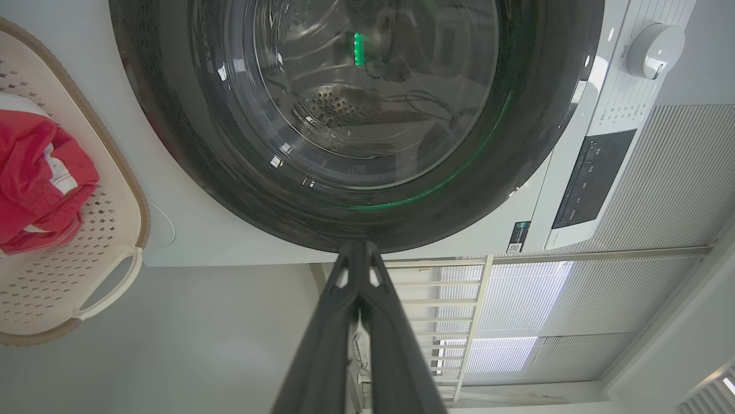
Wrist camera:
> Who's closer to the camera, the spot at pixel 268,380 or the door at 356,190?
the door at 356,190
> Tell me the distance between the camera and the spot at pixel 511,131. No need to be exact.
~31 centimeters
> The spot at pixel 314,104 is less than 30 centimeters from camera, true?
no
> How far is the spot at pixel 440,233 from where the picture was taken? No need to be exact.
~38 centimeters
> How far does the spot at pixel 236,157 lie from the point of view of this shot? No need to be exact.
~34 centimeters
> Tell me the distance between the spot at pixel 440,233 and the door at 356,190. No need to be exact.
~13 centimeters
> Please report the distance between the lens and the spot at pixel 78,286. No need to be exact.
~31 centimeters
